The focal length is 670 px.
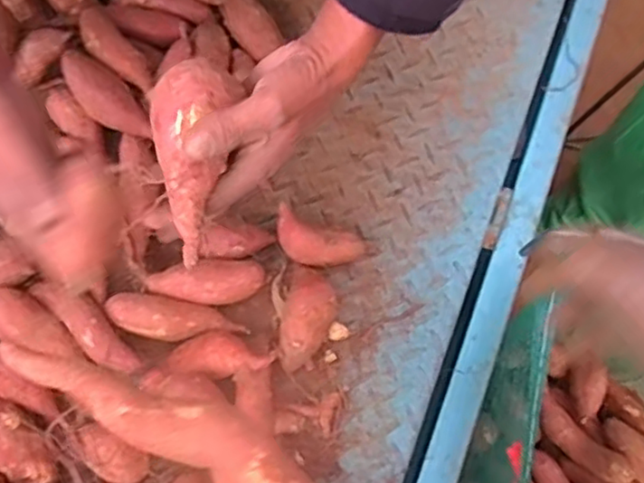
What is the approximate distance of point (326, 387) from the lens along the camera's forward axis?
26.09 inches

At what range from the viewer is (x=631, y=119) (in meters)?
1.055

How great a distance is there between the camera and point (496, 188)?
0.744 metres

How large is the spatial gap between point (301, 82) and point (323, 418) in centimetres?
33.6

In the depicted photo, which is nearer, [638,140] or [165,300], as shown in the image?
[165,300]

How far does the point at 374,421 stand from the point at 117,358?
0.838 feet

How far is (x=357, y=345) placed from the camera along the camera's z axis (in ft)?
2.239

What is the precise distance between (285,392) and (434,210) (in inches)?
10.08

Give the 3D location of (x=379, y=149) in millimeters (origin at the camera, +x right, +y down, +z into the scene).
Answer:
(65, -104, 755)

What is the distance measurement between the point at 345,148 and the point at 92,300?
0.314 meters

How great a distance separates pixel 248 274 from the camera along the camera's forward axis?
65.8cm

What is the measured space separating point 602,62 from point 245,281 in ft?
4.916

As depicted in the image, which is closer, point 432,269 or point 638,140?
point 432,269

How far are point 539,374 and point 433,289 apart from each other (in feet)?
0.497

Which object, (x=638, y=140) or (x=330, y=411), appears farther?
(x=638, y=140)

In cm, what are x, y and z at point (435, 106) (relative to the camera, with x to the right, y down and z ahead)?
(13.2, -15.7, 77.9)

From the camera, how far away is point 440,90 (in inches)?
30.91

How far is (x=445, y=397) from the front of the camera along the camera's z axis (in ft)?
2.253

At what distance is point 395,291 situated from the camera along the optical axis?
0.708 m

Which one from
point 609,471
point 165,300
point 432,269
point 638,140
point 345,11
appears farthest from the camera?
point 638,140

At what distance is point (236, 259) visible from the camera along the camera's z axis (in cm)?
65.9

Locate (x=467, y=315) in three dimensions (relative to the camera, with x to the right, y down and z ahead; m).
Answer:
(0.153, 0.078, 0.707)

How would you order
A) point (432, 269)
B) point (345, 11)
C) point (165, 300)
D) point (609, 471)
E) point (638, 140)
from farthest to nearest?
point (638, 140) → point (609, 471) → point (432, 269) → point (165, 300) → point (345, 11)
